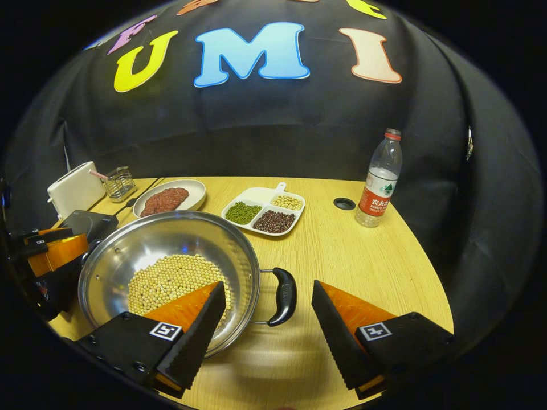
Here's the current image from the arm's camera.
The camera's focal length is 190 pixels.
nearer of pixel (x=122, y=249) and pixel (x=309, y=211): Pixel (x=122, y=249).
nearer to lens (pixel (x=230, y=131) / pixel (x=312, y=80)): Pixel (x=312, y=80).
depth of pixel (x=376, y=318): 7.7 centimeters.
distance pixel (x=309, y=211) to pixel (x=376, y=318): 35.3 centimeters.
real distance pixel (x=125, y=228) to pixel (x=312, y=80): 62.7 centimeters.
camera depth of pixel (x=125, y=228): 25.1 centimeters.
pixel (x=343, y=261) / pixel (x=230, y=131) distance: 52.0 centimeters.
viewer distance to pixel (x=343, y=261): 28.8 centimeters.
